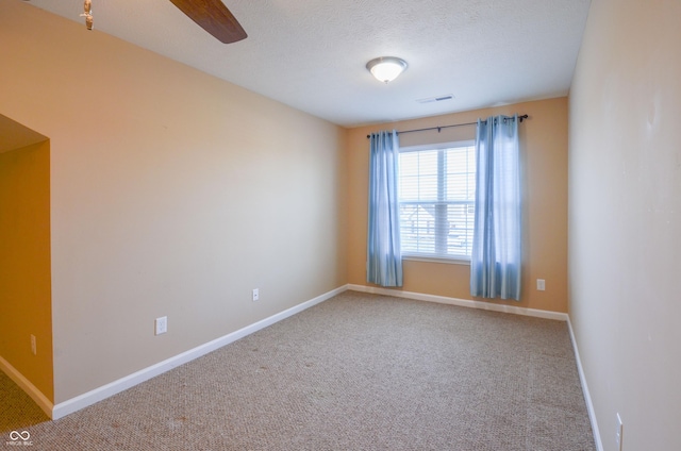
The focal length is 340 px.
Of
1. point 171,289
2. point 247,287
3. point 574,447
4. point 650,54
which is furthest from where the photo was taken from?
point 247,287

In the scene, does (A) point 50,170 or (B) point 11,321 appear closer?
(A) point 50,170

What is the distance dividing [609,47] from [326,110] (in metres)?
2.96

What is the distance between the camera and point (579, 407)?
210 cm

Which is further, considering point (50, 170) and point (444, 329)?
point (444, 329)

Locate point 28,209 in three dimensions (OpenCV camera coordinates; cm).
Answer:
(-203, -11, 218)

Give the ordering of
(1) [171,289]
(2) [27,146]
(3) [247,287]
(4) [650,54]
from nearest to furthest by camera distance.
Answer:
(4) [650,54] < (2) [27,146] < (1) [171,289] < (3) [247,287]

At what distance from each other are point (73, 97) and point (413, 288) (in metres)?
4.03

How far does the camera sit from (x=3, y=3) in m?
1.84

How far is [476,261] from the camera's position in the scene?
160 inches

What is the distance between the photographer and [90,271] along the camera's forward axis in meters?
2.20

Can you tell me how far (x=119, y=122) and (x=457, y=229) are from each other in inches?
145

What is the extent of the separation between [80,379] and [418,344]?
8.50 feet

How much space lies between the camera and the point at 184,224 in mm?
2773

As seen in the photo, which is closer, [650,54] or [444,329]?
[650,54]

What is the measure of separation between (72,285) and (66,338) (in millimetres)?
330

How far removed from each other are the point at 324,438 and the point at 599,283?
5.62 ft

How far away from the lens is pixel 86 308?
219 cm

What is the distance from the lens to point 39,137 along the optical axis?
79.8 inches

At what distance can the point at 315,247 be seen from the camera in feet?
14.4

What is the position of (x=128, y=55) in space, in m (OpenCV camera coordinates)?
(-1.51, -1.20, 2.38)

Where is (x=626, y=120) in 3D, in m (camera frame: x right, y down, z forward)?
(1.08, -0.40, 1.27)

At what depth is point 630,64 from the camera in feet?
4.00
